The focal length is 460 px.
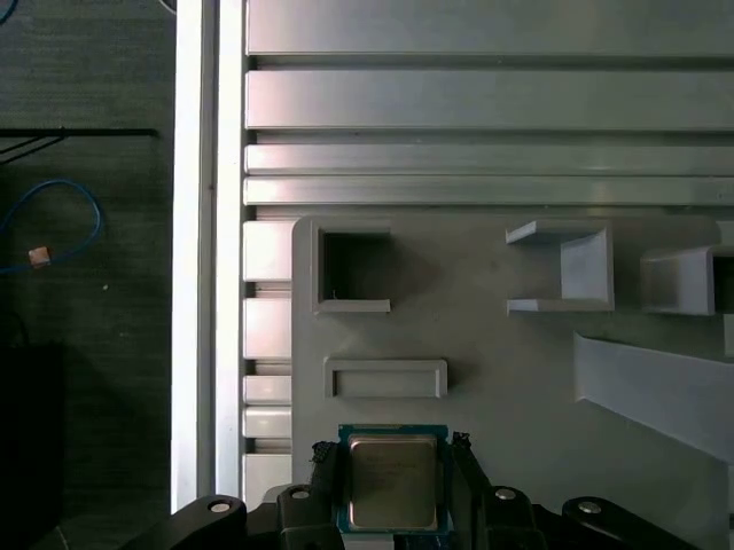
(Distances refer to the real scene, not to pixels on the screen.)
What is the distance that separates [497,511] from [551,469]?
0.143m

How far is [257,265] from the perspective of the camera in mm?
234

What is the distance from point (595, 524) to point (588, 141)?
7.86 inches

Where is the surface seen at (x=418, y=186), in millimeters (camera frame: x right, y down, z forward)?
(26, -49, 235)

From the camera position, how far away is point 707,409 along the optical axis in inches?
5.56

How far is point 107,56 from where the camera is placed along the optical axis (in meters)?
1.111

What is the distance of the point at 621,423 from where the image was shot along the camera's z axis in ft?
0.738

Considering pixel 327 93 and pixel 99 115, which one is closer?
pixel 327 93

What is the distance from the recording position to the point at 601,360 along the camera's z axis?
8.09 inches

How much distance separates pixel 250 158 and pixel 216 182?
23 millimetres

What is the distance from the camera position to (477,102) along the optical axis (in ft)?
0.775

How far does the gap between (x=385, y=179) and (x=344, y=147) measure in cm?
2.7

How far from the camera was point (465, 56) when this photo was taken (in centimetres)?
23.7

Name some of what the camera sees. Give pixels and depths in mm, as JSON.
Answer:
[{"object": "tray", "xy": [493, 391], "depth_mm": 225}, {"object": "cpu", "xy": [392, 487], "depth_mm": 146}]

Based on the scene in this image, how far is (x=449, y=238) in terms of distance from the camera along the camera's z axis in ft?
0.748

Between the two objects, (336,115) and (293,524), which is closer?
(293,524)

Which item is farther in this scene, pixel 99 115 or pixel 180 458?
pixel 99 115

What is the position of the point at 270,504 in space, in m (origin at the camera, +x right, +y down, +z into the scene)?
(-0.025, 0.057, 0.115)
